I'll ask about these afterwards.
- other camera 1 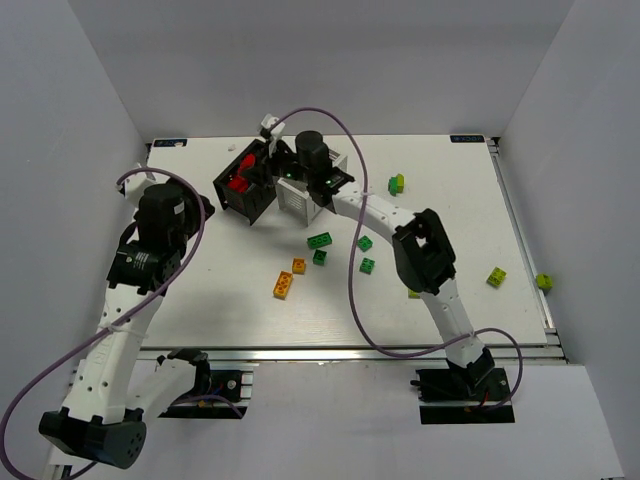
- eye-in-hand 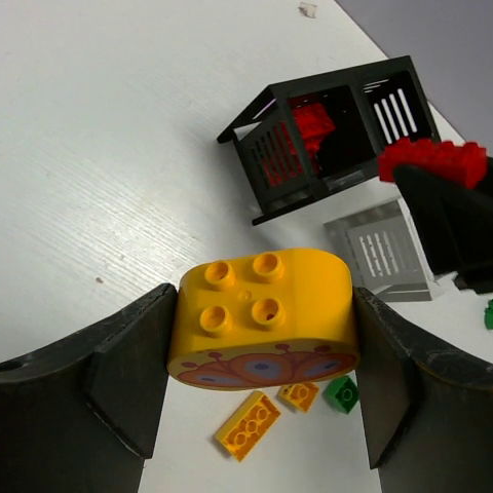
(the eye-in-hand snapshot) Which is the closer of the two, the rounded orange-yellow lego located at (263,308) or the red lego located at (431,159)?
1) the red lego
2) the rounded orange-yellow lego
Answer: 2) the rounded orange-yellow lego
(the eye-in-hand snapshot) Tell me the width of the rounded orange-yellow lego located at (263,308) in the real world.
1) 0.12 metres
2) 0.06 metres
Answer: 2) 0.06 metres
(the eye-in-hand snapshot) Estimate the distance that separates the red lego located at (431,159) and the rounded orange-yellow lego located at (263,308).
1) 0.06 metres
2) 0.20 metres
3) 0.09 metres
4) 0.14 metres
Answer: 2) 0.20 metres
